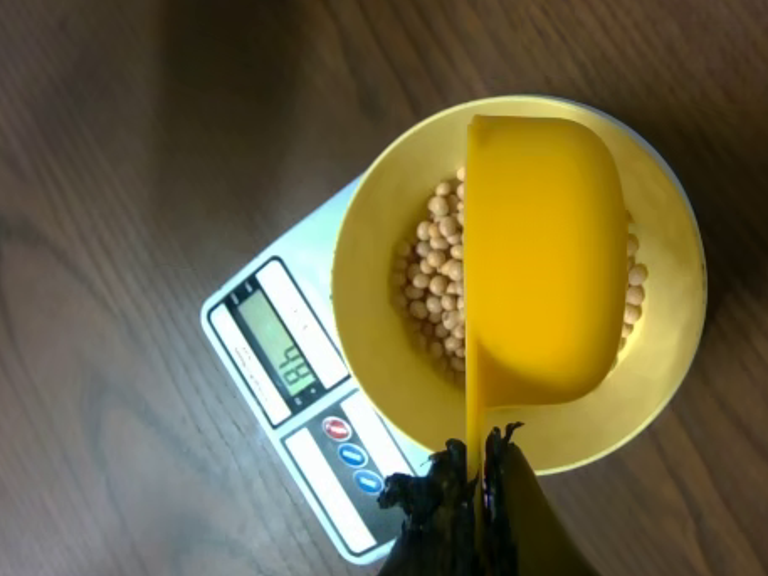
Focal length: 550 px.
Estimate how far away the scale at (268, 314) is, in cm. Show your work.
Real span: about 15.8 cm
Edges: (277, 240), (358, 562)
Span in pixels = sqrt((358 - 277)^2 + (562 - 240)^2) = 332 px
Distance = focal length * real span / span in pixels = 550 * 15.8 / 332 = 26.2 cm
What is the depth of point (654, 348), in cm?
18.1
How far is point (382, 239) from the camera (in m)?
0.200
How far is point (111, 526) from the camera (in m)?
0.308
